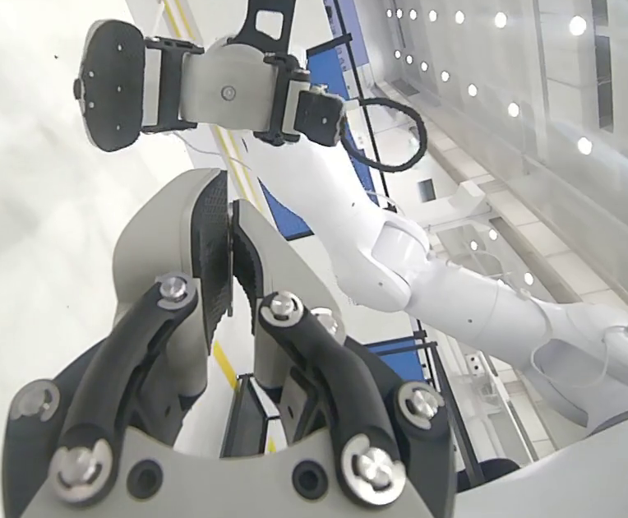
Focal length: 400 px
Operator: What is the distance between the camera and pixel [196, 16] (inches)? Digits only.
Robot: 108.6
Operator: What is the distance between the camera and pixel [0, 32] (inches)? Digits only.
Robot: 10.8
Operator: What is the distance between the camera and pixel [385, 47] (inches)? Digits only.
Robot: 308.5
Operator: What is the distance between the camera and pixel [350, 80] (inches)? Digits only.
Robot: 123.3
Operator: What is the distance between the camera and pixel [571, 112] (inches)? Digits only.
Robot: 230.8
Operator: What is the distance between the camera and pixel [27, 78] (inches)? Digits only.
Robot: 11.9
